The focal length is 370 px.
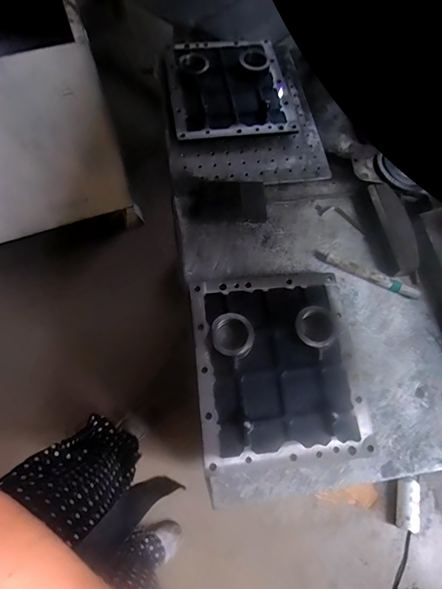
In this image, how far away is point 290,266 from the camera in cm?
56.4

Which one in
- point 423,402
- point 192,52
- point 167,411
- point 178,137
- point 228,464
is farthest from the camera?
point 167,411

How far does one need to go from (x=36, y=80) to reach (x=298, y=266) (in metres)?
0.799

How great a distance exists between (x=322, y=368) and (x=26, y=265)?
1281 millimetres

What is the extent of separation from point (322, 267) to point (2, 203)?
1063 millimetres

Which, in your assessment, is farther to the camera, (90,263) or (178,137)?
(90,263)

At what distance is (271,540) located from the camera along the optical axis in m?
1.085

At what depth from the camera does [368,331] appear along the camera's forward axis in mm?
525

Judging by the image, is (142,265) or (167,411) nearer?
(167,411)

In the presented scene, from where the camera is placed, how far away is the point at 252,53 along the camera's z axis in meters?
0.717

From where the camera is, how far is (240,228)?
0.579 metres

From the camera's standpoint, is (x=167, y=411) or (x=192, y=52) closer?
(x=192, y=52)

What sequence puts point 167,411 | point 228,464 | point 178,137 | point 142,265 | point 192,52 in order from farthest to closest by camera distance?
point 142,265 > point 167,411 > point 192,52 > point 178,137 > point 228,464

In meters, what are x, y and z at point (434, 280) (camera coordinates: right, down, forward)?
(0.309, -0.020, 0.541)

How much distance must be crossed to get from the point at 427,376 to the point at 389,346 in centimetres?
5.9

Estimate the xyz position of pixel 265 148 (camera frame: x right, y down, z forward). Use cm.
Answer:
(7.7, -25.5, 65.4)

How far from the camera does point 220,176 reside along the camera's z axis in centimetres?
62.7

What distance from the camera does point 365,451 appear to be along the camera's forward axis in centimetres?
45.5

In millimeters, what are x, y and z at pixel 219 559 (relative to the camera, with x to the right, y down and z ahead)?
(-5, 773, 1089)

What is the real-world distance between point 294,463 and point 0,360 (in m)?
1.406

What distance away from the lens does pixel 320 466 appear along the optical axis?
449 millimetres

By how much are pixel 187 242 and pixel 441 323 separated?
0.385 metres

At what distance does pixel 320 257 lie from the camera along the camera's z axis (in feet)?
1.884
